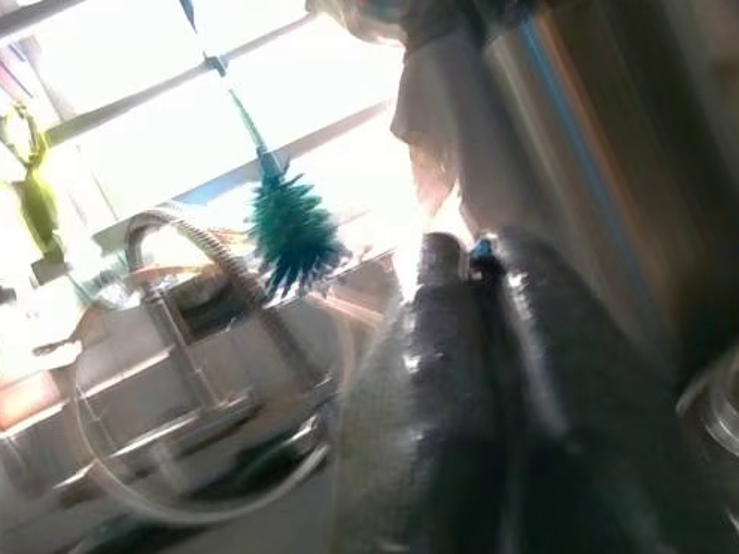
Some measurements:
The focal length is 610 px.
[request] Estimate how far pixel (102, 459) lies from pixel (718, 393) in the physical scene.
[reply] 45.8 centimeters
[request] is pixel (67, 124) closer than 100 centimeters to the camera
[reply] yes
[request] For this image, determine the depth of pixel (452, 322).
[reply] 6.7 centimeters
